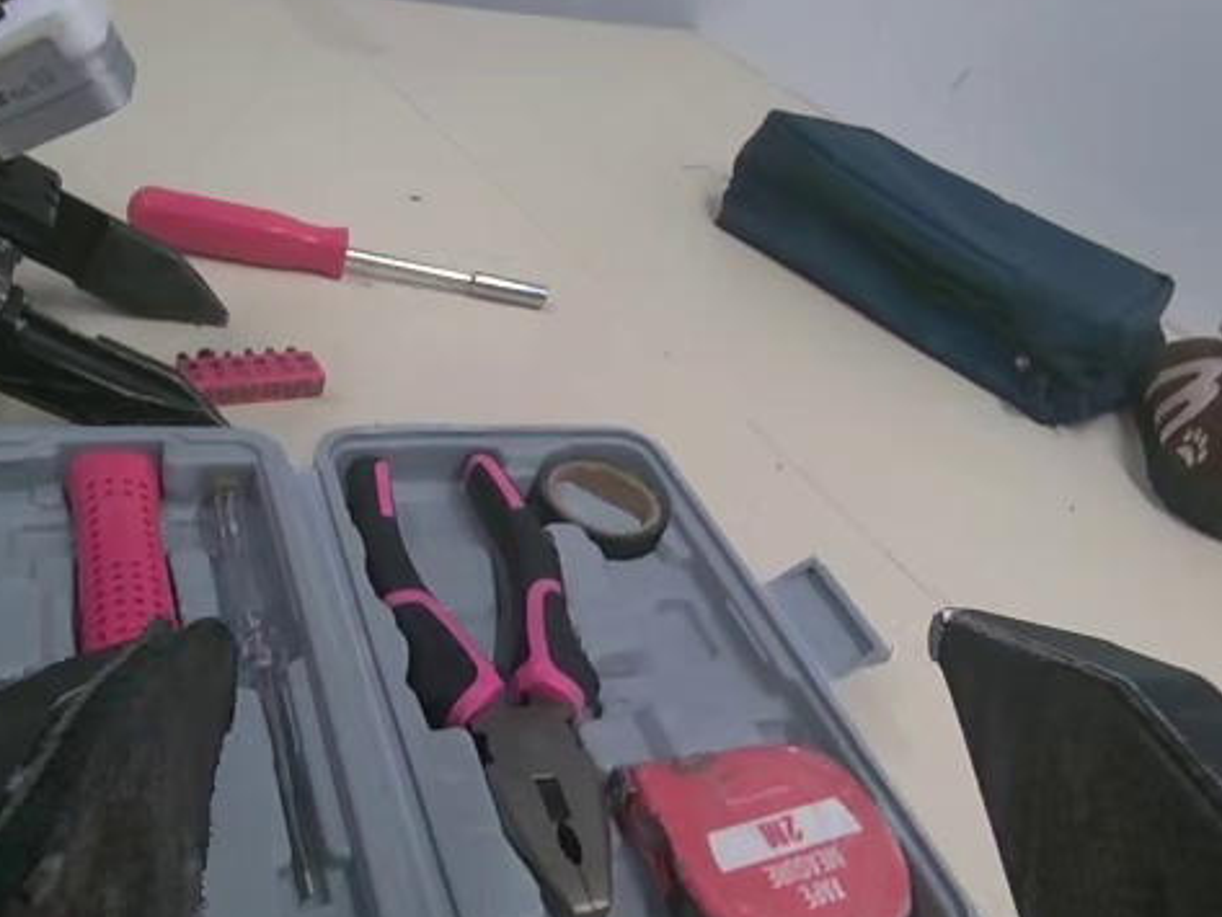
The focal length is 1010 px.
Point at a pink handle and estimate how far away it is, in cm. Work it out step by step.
Pixel: (195, 226)
Opposite edges: (131, 211), (344, 254)
Size in the image = sqrt((344 - 131)^2 + (254 - 211)^2) = 217 px
Real size: about 8.0 cm
Distance from the camera = focal length * real size / size in the image = 1010 * 8.0 / 217 = 37.2 cm
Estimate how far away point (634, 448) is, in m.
0.340
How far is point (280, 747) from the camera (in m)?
0.219
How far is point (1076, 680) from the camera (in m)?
0.077
